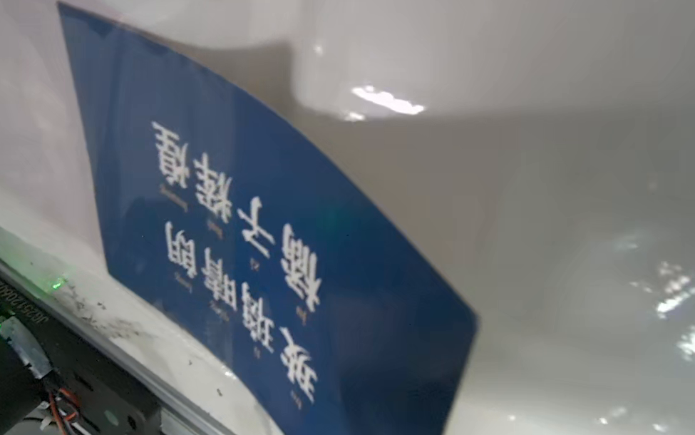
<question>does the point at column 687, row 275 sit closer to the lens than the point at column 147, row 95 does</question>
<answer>Yes.</answer>
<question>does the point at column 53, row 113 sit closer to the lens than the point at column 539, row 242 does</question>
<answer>No.</answer>
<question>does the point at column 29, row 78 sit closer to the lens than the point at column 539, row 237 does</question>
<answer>No.</answer>
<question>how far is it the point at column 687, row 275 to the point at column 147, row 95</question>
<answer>Best guess: 12.0 cm.</answer>
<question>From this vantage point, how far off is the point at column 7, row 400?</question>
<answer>Estimated at 25.2 cm.</answer>
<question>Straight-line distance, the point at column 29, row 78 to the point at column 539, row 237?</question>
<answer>I get 15.3 cm.</answer>
